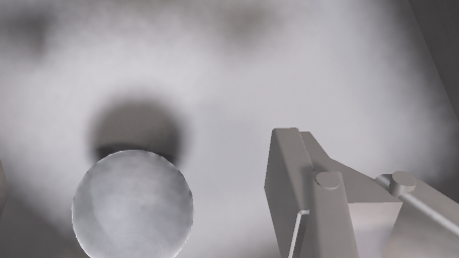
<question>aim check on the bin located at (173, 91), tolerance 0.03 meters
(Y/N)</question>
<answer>Y</answer>
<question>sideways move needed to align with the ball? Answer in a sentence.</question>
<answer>For the fingers to line up with the ball, the hand should shift 0.002 meters to the left.</answer>
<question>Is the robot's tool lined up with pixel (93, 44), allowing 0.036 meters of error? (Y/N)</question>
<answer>Y</answer>
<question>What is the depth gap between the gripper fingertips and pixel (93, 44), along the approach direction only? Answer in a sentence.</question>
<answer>Depth-wise, along the approach, pixel (93, 44) lies in front of the fingers by 0.039 meters.</answer>
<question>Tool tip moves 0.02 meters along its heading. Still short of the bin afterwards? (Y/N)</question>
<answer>Y</answer>
